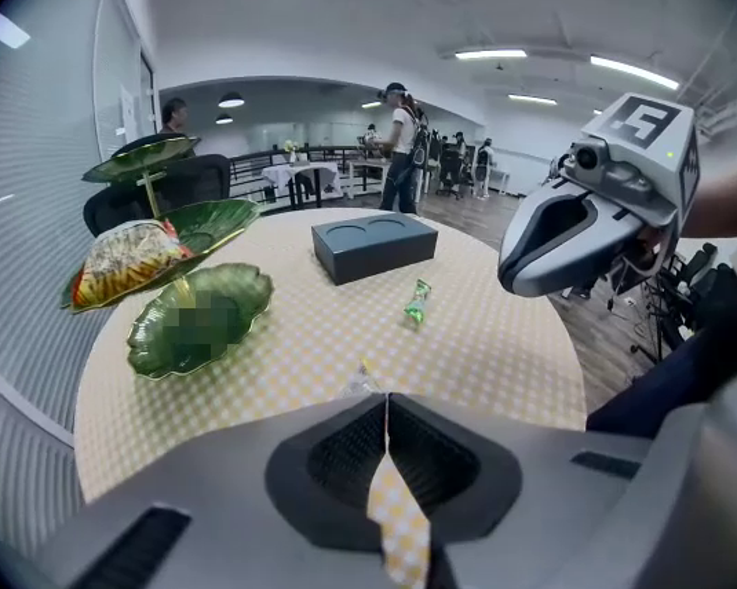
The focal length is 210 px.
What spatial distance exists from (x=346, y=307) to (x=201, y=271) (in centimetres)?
29.8

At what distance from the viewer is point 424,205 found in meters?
3.535

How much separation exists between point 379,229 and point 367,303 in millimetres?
178

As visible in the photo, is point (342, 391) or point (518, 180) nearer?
point (342, 391)

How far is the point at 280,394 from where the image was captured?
8.84 inches

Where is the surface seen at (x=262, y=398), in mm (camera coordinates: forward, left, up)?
(219, 126, -122)

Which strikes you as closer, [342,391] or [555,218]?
[555,218]

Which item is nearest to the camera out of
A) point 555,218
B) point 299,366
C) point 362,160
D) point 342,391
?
point 555,218

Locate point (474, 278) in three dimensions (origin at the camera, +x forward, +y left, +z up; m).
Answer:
(0.407, -0.225, 0.034)

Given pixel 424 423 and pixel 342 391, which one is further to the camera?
pixel 342 391

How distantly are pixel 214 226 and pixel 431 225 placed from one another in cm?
60.6

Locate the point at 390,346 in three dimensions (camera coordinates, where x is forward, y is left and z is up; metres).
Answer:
(0.279, -0.030, -0.071)

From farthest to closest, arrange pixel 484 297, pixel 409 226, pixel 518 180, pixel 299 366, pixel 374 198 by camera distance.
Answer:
1. pixel 518 180
2. pixel 374 198
3. pixel 409 226
4. pixel 484 297
5. pixel 299 366

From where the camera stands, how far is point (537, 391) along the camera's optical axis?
8.12 inches

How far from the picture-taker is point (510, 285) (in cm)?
12.5

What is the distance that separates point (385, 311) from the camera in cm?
33.2

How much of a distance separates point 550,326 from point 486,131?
698.8 centimetres

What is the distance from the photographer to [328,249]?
36.8 cm

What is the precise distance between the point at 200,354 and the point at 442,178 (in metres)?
5.212

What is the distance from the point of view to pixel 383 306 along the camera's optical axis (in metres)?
0.343

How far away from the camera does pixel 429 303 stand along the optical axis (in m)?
0.348

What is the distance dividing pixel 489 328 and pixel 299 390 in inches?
11.42

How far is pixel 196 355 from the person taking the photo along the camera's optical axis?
23.6 centimetres
